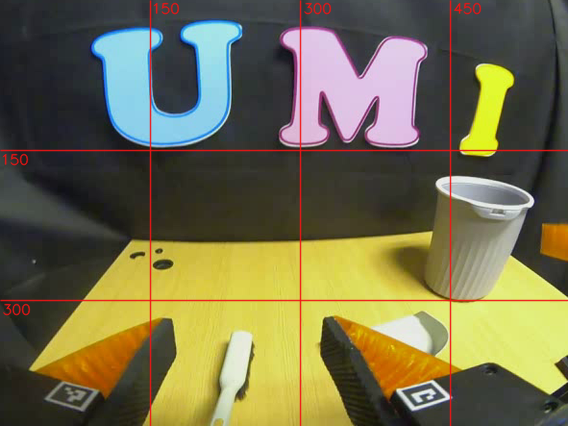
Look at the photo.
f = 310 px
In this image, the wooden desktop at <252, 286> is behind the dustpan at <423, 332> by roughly 17cm.
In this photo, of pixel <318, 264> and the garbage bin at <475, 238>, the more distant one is pixel <318, 264>.
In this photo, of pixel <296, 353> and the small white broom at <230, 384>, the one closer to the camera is the small white broom at <230, 384>.
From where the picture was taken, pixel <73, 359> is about 9cm away.
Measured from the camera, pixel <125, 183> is 70cm away.
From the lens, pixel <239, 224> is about 81cm away.
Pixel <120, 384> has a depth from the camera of 8cm.
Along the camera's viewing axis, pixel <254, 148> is 69cm out.
